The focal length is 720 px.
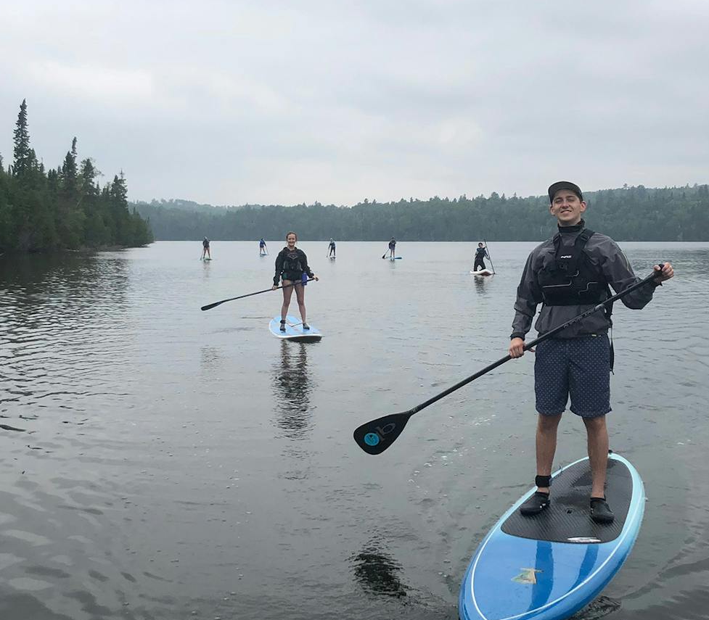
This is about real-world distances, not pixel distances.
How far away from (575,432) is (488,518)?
10.3ft

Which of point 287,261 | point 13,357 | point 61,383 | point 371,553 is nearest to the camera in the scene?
point 371,553

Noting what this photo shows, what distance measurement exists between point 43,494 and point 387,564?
3433 millimetres

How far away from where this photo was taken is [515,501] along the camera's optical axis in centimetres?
679

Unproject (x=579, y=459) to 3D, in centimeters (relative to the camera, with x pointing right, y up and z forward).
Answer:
(240, -159, 768)

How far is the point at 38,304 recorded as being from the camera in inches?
974

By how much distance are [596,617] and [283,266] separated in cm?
1296

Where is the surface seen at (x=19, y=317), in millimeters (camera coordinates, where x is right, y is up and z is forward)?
(-9610, -210, 20703)

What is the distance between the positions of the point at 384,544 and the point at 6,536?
3083mm

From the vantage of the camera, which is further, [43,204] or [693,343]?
[43,204]

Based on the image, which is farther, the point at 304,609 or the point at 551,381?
the point at 551,381

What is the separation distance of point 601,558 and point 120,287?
31617 millimetres

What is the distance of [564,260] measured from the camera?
19.1ft

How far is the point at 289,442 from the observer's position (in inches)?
343

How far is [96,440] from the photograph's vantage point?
8.59 meters

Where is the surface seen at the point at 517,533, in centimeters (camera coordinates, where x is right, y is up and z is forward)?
(122, -167, 539)

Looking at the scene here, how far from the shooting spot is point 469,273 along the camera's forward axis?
49455mm

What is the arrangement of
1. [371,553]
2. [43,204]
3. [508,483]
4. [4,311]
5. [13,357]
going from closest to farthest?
[371,553], [508,483], [13,357], [4,311], [43,204]

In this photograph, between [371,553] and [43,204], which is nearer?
[371,553]

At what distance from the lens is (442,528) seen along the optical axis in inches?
245

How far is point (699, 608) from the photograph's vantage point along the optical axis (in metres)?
4.86

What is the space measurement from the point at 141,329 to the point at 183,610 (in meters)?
14.8

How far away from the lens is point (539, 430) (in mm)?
5980
